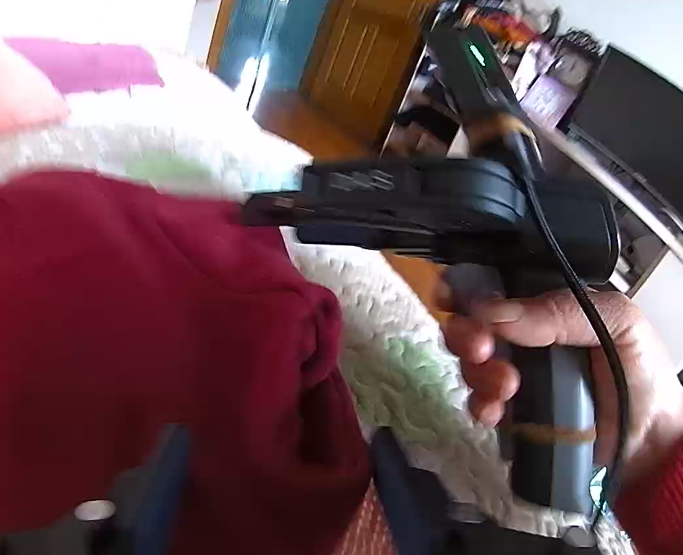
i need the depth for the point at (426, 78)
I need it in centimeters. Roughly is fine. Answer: Looks like 190 centimeters.
